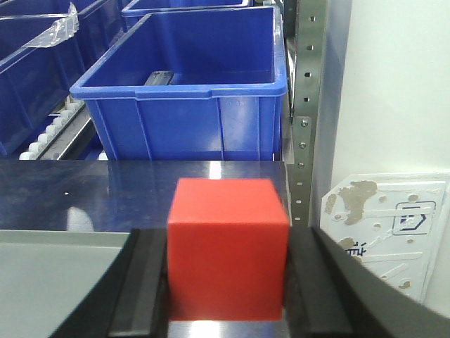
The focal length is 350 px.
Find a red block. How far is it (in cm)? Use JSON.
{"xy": [226, 246], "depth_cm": 9.4}
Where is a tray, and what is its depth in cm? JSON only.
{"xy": [57, 278], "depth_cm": 38.2}
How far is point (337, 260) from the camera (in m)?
0.093
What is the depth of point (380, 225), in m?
0.887
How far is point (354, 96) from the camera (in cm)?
74.5
